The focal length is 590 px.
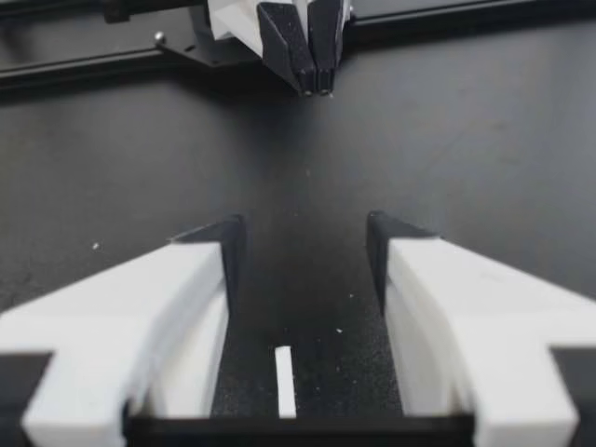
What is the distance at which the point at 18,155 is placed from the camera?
536mm

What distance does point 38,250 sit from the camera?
45.4cm

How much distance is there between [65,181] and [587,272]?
0.41m

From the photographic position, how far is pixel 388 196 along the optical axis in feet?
1.49

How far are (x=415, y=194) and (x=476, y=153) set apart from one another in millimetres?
68

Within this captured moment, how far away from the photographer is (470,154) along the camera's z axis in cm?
47.6

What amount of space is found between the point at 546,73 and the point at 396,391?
0.35 m

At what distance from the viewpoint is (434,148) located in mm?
484

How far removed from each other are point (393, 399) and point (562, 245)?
6.54 inches

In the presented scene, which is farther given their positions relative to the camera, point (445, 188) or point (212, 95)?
point (212, 95)

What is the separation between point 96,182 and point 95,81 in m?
0.16

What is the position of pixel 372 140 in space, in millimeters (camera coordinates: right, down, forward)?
(65, -77, 499)

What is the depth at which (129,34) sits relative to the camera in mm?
657

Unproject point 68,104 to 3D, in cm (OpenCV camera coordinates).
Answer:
(-22.2, -12.5, 58.1)

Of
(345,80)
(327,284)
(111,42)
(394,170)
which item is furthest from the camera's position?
(111,42)

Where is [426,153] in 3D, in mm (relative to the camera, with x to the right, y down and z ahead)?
(107, -64, 482)

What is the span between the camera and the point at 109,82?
60.0cm

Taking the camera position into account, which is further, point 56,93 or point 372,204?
point 56,93

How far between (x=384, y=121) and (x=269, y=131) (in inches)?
3.93

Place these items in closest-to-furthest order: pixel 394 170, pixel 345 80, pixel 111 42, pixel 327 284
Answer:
pixel 327 284 → pixel 394 170 → pixel 345 80 → pixel 111 42

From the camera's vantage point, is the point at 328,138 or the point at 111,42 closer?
the point at 328,138

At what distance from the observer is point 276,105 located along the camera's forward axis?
545 millimetres

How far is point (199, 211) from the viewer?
1.518 feet
